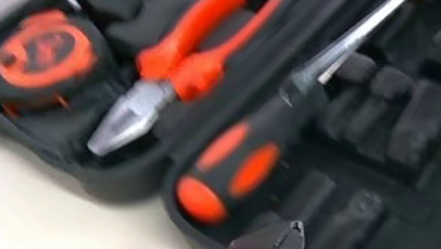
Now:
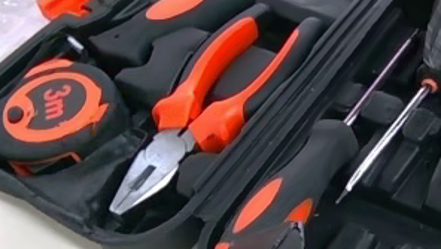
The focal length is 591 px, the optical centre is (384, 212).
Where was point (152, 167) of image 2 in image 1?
[131, 111]
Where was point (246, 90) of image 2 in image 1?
[225, 45]
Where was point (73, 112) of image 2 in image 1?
[62, 60]
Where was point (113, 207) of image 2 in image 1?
[92, 147]
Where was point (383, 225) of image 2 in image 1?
[345, 174]
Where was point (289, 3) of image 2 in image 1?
out of view
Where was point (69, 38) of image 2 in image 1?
out of view
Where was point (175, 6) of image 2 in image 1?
out of view
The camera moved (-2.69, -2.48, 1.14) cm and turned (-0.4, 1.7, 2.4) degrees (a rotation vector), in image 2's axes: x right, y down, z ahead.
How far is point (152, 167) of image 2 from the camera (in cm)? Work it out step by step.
In image 1: (131, 111)
Lens distortion: small
Corrected for the turn = (131, 111) rotated by (0.4, -1.7, -2.4) degrees = (105, 117)
Shift in y = 117 - 167 = -50 px
Pixels from centre = 117 - 212 = -95 px
Depth = (focal length * move down - pixels from centre * move ahead) / shift = (591 * (-2.48) - (-95) * 1.14) / (-50) = (-1465.68 - (-108.3)) / (-50) = -1357.38 / (-50) = 27.1 cm
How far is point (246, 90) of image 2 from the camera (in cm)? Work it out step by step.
In image 1: (225, 45)
Lens distortion: small
Corrected for the turn = (225, 45) rotated by (0.4, -1.7, -2.4) degrees = (199, 46)
Shift in x = 199 - 246 = -47 px
Pixels from centre = 199 - 384 = -185 px
Depth = (focal length * move right - pixels from centre * move ahead) / shift = (591 * (-2.69) - (-185) * 1.14) / (-47) = (-1589.79 - (-210.9)) / (-47) = -1378.89 / (-47) = 29.3 cm
